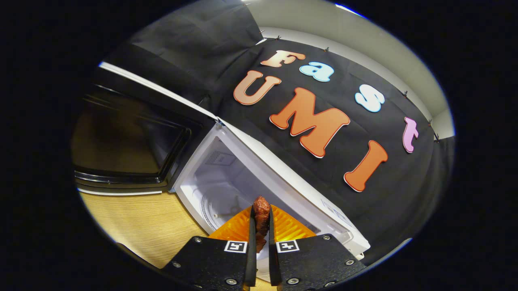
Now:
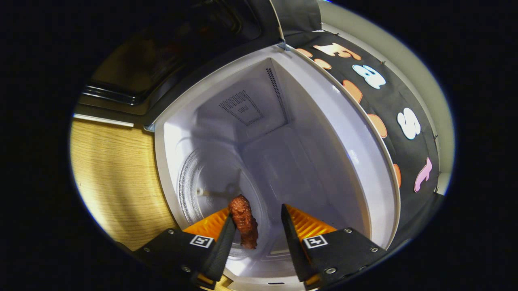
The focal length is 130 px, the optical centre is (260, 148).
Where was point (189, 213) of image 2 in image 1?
[215, 227]
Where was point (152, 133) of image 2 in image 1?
[174, 192]
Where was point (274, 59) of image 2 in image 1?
[218, 136]
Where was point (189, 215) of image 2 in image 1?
[215, 229]
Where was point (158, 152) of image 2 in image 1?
[183, 201]
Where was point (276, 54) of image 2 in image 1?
[218, 131]
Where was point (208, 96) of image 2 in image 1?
[197, 166]
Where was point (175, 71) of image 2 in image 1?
[173, 161]
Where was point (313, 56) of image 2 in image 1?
[263, 76]
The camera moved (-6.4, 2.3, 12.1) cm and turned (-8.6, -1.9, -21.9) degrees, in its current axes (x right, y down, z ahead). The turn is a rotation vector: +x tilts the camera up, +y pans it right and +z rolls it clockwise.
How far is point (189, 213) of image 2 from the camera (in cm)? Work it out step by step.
In image 1: (215, 227)
Lens distortion: too large to triangulate
Depth by eye ≈ 11.1 cm
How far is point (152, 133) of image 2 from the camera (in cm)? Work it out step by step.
In image 1: (174, 192)
Lens distortion: too large to triangulate
Depth by eye ≈ 14.2 cm
